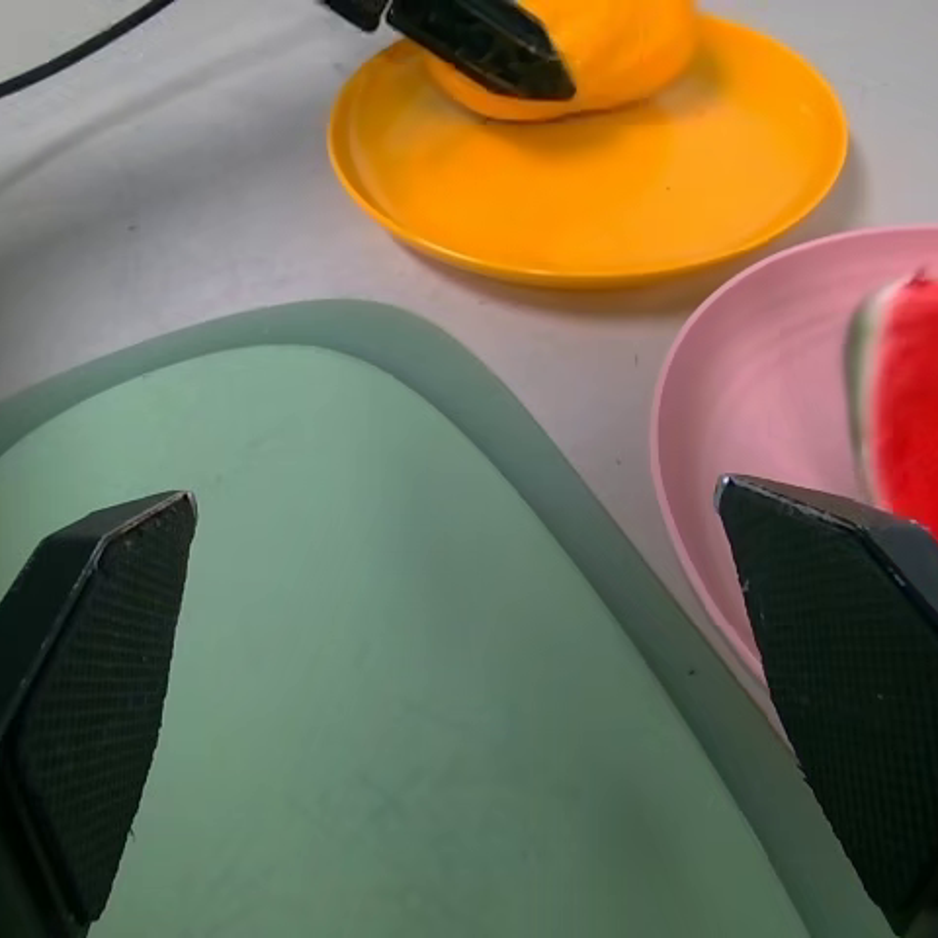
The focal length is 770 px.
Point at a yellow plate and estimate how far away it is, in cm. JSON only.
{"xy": [673, 184], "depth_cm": 29.3}
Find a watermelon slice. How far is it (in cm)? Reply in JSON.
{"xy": [933, 342], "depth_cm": 21.7}
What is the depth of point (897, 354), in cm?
21.9
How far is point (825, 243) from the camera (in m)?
0.231
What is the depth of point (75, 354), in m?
0.271
